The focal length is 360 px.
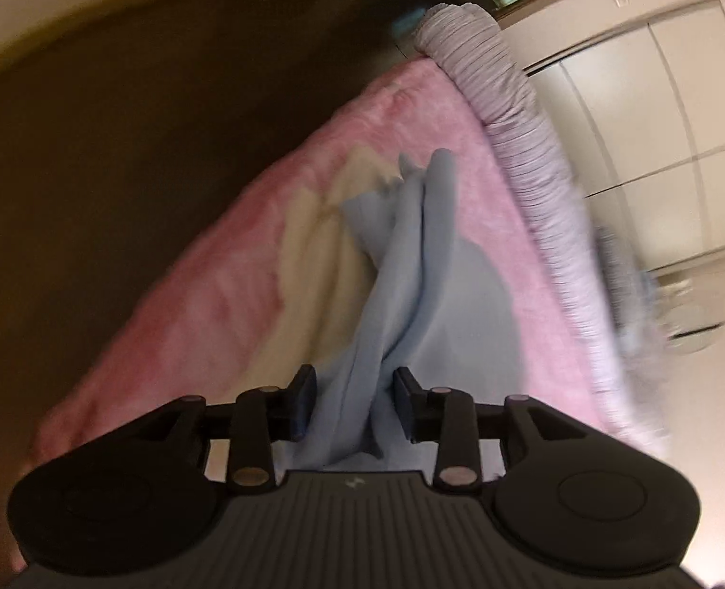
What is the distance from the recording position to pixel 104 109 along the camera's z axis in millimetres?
612

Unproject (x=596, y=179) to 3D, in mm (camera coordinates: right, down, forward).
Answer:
(1443, -703, 1765)

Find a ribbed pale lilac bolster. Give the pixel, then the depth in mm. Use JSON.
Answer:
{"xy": [519, 143], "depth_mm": 571}

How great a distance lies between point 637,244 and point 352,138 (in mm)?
2570

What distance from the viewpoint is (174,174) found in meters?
0.73

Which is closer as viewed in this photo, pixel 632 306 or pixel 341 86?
pixel 632 306

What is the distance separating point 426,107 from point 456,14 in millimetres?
232

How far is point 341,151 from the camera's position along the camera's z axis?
30.0cm

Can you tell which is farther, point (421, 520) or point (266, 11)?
point (266, 11)

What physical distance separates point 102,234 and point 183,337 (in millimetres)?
625

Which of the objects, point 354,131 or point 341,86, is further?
point 341,86

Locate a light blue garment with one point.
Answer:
[409,281]

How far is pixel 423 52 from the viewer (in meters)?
0.56

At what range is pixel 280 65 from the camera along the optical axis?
1023mm

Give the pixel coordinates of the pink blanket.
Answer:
(247,290)

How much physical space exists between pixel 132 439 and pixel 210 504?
0.03m

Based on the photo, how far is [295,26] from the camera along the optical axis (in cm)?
111.8

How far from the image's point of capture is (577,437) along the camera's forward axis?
0.07 metres

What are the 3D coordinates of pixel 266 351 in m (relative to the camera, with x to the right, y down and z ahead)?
(-0.055, 0.033, 0.198)

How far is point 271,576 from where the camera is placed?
3.7 centimetres
